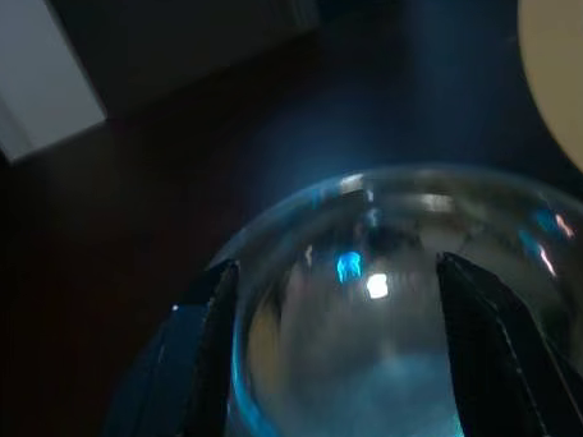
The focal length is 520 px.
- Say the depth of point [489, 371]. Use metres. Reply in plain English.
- From the lens, point [489, 371] is about 0.082 metres away.
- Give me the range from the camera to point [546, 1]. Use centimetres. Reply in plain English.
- Point [546, 1] appears at a camera distance of 23.2 centimetres.
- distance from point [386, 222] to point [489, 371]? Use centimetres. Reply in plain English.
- Point [386, 222] and point [489, 371] sit about 15.1 centimetres from each other.
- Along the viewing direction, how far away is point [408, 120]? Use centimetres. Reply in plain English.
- Point [408, 120] appears at a camera distance of 38.7 centimetres.
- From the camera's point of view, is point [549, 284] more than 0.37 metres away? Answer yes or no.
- no
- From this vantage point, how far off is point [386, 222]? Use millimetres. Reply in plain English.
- Looking through the camera, point [386, 222] is about 231 millimetres away.
